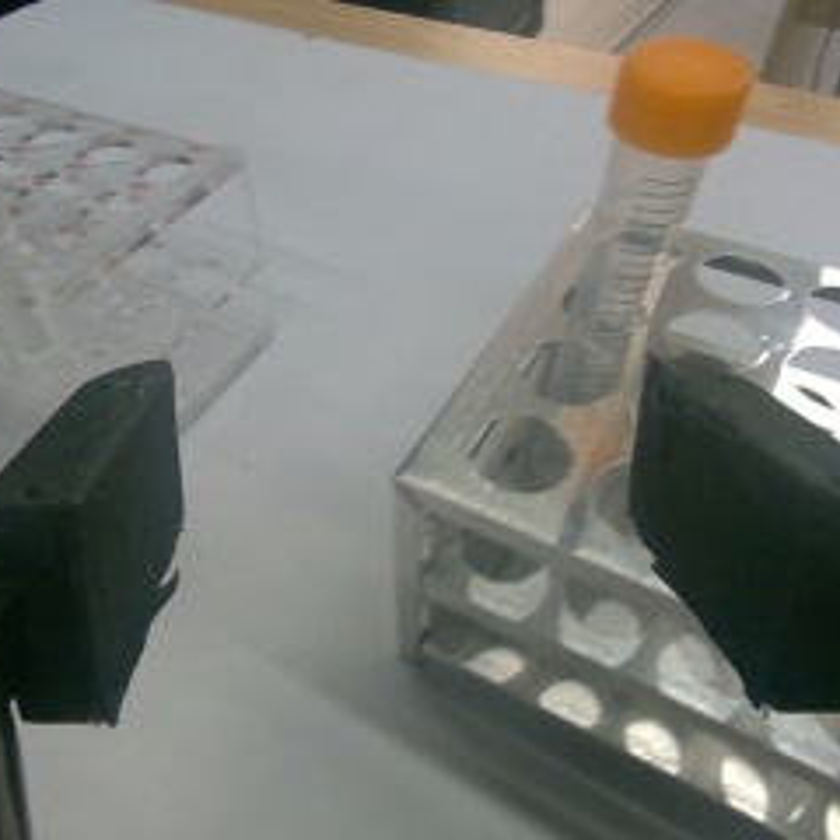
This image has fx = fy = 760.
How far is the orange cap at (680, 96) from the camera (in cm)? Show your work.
True size ≈ 1.9 cm
Edges: (619, 76), (735, 115)
Size in pixels = sqrt((735 - 619)^2 + (115 - 76)^2) = 122 px
Depth = focal length * true size / size in pixels = 760 * 1.9 / 122 = 11.8 cm
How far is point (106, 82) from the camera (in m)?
0.424
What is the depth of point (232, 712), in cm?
18.3
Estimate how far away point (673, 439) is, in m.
0.093
